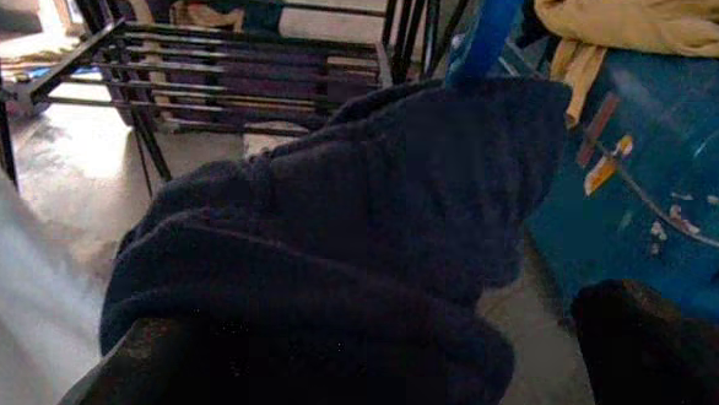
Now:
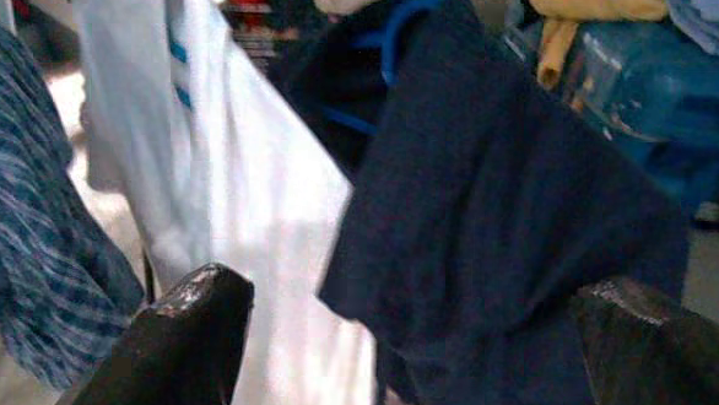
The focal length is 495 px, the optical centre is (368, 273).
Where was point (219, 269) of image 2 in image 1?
on the gripper
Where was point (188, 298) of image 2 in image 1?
on the gripper
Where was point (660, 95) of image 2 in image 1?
out of view
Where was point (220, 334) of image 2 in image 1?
on the gripper
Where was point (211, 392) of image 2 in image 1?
on the gripper
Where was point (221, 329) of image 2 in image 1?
on the gripper
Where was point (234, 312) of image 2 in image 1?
on the gripper
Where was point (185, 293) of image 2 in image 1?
on the gripper
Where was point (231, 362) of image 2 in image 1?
on the gripper
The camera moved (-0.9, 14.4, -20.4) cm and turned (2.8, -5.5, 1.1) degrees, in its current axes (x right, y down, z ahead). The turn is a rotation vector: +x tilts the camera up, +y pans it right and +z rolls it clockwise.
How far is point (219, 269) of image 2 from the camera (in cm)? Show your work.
Same point in image 1: it moves with the camera, so can't triangulate
Estimated depth ~ 9.0 cm
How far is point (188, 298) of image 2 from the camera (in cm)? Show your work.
Same point in image 1: it moves with the camera, so can't triangulate
Estimated depth ~ 7.8 cm
